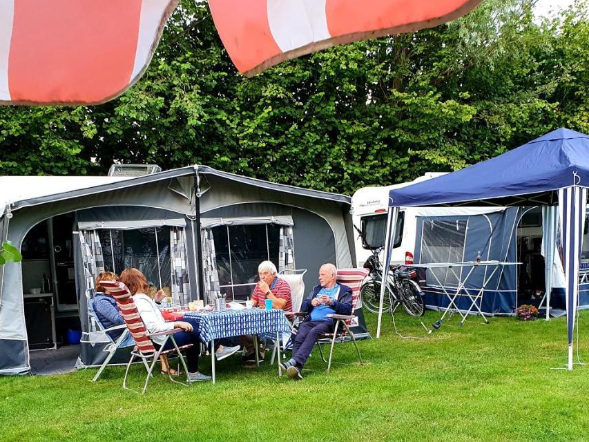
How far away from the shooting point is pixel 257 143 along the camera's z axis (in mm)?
12164

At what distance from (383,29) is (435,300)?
9109 mm

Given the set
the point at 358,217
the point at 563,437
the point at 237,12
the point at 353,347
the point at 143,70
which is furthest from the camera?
the point at 358,217

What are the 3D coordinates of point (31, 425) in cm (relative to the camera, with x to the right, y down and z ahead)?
(-169, 132, 426)

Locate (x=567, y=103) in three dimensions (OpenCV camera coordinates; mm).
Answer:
(5735, -2466, 14894)

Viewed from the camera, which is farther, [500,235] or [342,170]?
[342,170]

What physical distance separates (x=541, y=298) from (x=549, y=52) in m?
6.97

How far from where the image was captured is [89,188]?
19.7 feet

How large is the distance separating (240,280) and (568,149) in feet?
10.7

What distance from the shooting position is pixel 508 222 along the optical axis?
29.6 ft

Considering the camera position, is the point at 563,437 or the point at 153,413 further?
the point at 153,413

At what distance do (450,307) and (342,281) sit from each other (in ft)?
11.0

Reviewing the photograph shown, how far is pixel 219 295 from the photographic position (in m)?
6.76

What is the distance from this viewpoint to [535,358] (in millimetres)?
5992

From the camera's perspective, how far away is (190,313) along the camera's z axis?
222 inches

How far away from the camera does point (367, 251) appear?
1119 cm

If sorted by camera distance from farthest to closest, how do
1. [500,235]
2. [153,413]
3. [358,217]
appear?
1. [358,217]
2. [500,235]
3. [153,413]

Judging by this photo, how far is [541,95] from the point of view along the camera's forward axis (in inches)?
579

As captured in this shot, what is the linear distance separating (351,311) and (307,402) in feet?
4.09

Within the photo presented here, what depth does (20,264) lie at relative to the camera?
651 centimetres

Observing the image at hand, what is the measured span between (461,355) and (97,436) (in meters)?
3.54

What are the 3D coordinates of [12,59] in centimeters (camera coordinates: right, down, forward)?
(-55, -32, 130)

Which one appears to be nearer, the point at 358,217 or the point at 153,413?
the point at 153,413
